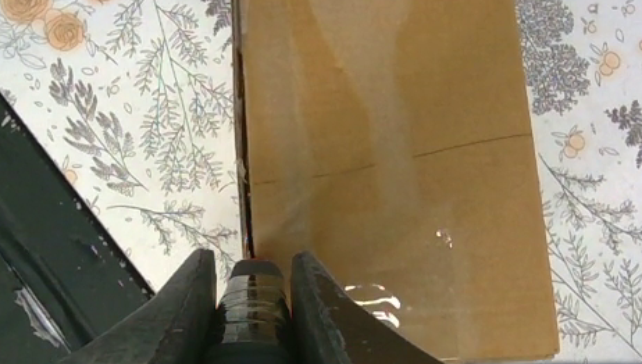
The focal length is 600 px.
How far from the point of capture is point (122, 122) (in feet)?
1.30

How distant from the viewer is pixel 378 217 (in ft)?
0.76

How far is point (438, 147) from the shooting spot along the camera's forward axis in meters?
0.24

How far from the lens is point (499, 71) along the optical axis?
0.24 meters

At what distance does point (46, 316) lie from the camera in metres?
0.37

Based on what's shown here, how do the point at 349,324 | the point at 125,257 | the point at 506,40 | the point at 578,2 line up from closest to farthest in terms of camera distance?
the point at 349,324, the point at 506,40, the point at 125,257, the point at 578,2

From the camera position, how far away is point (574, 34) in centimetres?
41.4

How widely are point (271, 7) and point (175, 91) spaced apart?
0.17 metres

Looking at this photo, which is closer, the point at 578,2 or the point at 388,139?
the point at 388,139

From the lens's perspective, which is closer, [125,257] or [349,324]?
[349,324]

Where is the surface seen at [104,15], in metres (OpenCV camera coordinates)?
(-0.151, -0.116, 0.407)

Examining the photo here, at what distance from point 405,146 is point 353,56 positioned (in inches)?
1.65

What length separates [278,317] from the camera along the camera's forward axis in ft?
0.41

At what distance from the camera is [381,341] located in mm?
89

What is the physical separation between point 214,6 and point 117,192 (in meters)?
0.14

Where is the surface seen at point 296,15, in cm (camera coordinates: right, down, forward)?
(-1.0, -6.8, 24.6)

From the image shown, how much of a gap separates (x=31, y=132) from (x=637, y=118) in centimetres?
40.0

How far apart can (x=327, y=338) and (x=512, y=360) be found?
6.13 inches

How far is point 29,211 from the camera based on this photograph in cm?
38.4

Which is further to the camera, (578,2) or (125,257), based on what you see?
(578,2)

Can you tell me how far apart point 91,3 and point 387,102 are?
0.878 ft

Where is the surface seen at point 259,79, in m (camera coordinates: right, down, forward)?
(-0.025, -0.041, 0.241)

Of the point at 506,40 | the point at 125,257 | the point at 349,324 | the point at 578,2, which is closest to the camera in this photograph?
the point at 349,324
